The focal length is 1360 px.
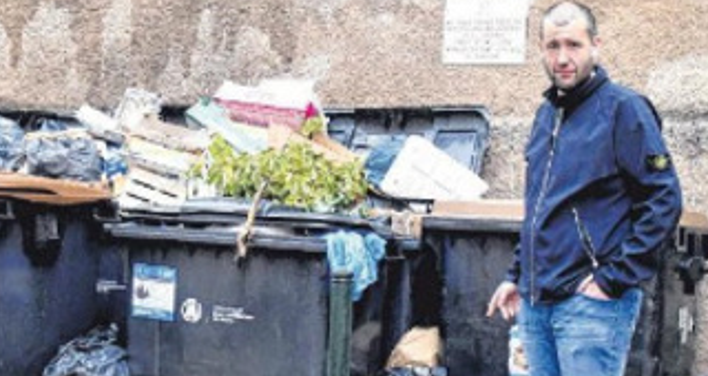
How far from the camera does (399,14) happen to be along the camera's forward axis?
843 centimetres

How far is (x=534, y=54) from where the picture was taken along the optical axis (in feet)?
26.4

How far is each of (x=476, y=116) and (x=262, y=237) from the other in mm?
2264

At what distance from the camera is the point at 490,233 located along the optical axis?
21.2 ft

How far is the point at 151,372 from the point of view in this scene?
255 inches

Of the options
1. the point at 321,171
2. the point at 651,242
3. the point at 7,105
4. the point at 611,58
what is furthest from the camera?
the point at 7,105

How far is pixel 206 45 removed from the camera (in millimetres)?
8907

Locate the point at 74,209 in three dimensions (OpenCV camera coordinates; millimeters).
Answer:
(-1424, 106, 6858)

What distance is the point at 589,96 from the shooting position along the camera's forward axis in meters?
4.53

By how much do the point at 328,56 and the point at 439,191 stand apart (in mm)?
1565

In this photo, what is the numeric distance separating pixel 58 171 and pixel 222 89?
1.18 meters

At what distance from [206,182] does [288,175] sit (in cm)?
60

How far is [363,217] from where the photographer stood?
248 inches

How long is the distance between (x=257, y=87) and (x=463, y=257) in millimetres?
2385

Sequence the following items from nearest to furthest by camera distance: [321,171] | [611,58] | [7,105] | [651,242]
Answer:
[651,242] → [321,171] → [611,58] → [7,105]

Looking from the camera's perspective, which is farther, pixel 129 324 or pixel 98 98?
pixel 98 98

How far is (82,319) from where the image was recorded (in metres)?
6.94

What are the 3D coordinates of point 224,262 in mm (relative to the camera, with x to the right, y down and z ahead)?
(-604, 346, 6308)

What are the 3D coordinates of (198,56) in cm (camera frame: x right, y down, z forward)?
(-103, -87, 893)

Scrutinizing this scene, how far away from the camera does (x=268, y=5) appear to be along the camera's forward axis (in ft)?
28.7

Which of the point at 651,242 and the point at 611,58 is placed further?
the point at 611,58

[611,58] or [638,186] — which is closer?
[638,186]

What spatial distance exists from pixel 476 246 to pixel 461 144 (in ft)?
5.00
